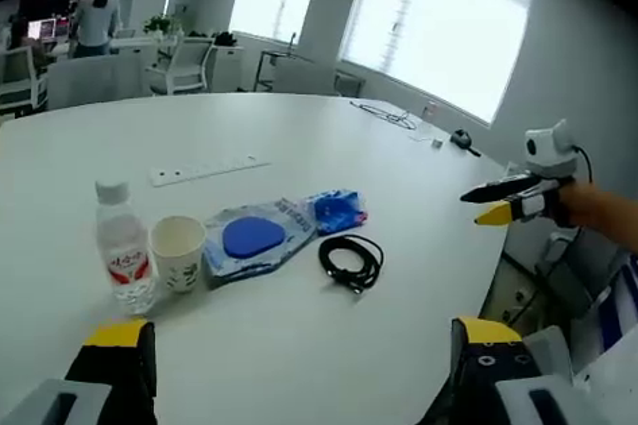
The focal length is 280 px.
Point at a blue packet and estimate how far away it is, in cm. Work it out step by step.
Position in the image: (339, 211)
Opposite edges: (332, 192), (344, 230)
Size in the image = √((344 - 332)² + (230 - 192)²) = 40 px
True size ≈ 8.1 cm
Depth = focal length × true size / size in the image = 280 × 8.1 / 40 = 56.7 cm
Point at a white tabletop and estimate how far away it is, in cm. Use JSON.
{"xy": [269, 391], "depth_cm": 25.1}
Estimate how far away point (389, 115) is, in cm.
162.5
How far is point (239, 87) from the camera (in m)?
3.531
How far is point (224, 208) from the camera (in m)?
0.499
